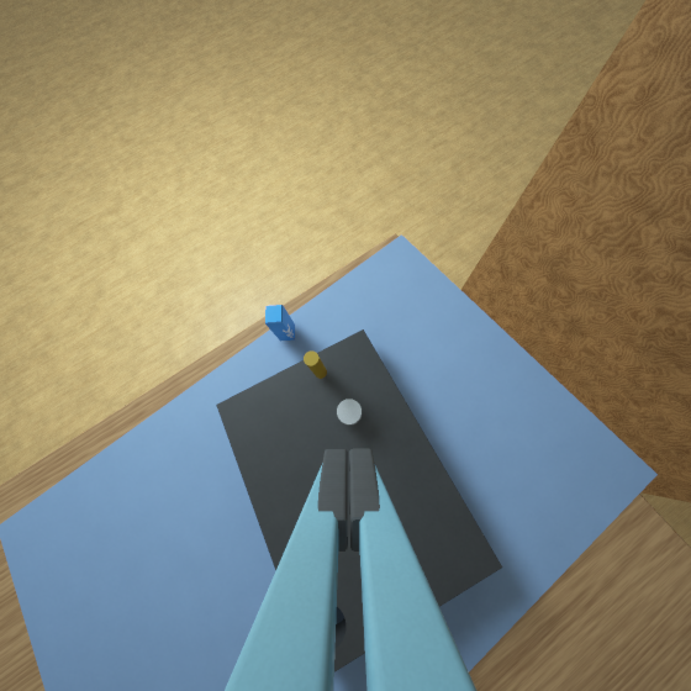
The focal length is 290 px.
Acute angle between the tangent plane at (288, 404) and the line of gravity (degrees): 90°
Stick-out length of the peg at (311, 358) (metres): 0.05 m
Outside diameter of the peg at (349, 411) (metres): 0.02 m
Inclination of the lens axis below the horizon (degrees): 72°
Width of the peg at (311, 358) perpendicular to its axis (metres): 0.01 m
